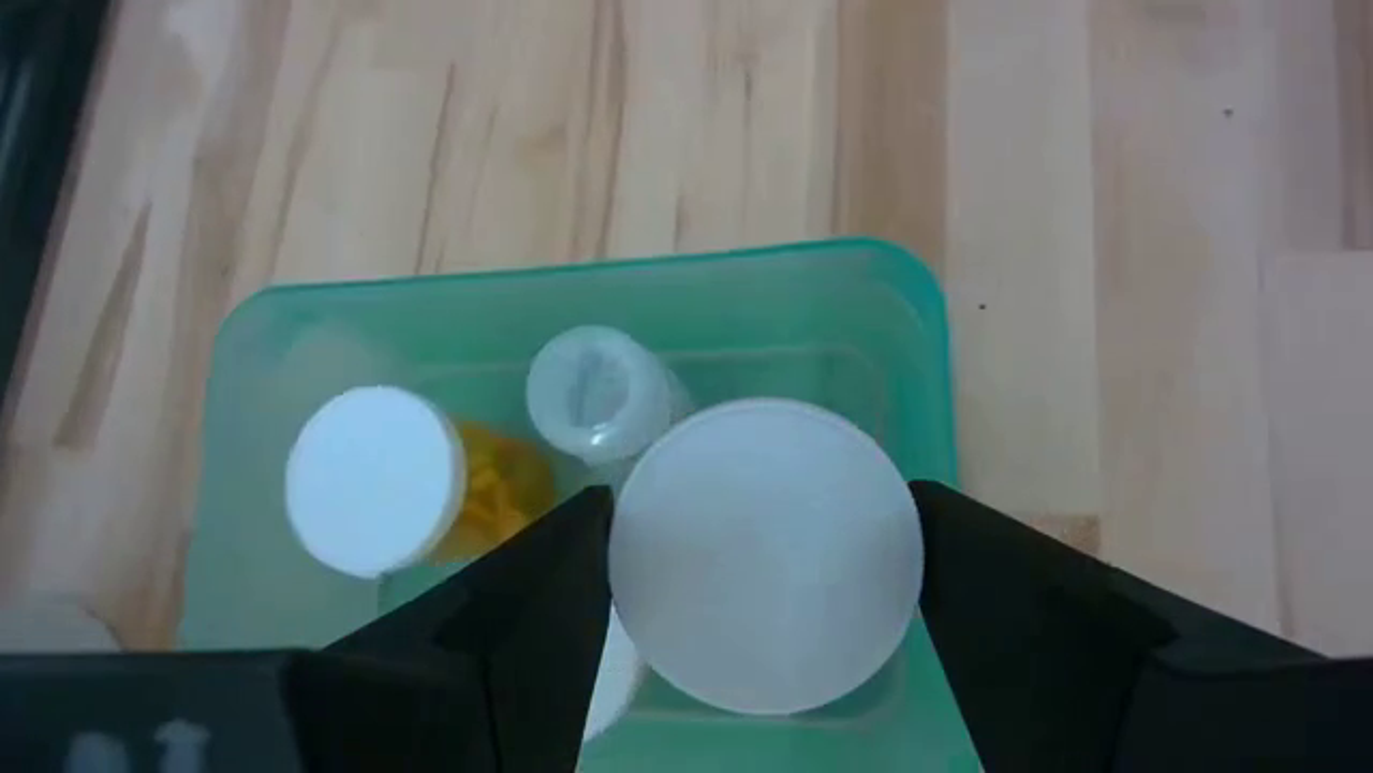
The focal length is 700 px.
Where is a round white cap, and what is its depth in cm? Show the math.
Position in the image: (378, 462)
Edges: (375, 387), (375, 576)
Span in the image = 576 − 387 = 189 px
Actual span ≈ 4.6 cm
Depth = focal length × actual span / span in the image = 700 × 4.6 / 189 = 17.0 cm
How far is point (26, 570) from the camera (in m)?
0.262
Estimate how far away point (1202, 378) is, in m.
0.195
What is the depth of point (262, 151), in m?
0.278
